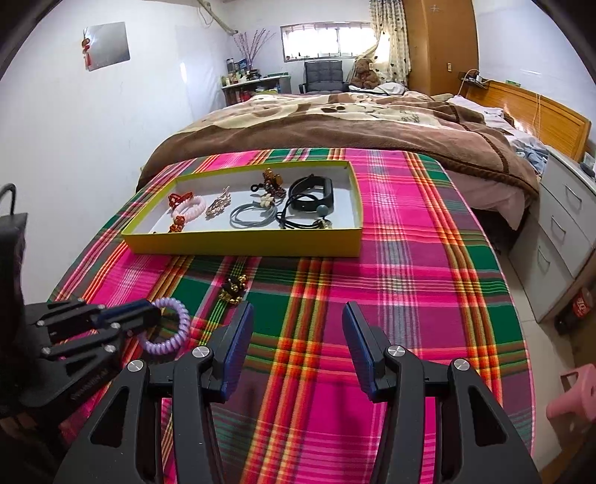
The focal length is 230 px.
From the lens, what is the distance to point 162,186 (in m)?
0.397

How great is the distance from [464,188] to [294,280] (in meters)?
0.744

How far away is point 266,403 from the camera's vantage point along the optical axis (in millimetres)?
122

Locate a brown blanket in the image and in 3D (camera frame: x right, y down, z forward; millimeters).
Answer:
(335, 123), at (151, -482, 768)

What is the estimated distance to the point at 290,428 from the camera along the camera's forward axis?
0.355 ft

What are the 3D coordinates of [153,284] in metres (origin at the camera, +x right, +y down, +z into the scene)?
(-0.150, 0.036, 0.206)

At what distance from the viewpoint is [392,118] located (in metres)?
0.861

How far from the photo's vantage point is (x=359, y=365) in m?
0.084

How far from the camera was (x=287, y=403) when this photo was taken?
121 mm

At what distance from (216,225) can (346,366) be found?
8.30 inches

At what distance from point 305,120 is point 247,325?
893 millimetres

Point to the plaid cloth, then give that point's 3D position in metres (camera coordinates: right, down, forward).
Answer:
(410, 268), at (0.102, 0.016, 0.186)

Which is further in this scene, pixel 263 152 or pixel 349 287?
pixel 263 152

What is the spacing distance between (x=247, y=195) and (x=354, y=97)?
1.308m

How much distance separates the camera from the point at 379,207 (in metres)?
0.259

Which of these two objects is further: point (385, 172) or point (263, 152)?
point (263, 152)

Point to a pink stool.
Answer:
[574,395]

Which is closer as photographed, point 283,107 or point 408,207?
point 408,207

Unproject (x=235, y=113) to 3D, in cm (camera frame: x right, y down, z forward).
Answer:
(-30.2, -68.4, 97.0)

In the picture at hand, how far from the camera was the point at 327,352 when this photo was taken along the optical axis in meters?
0.145
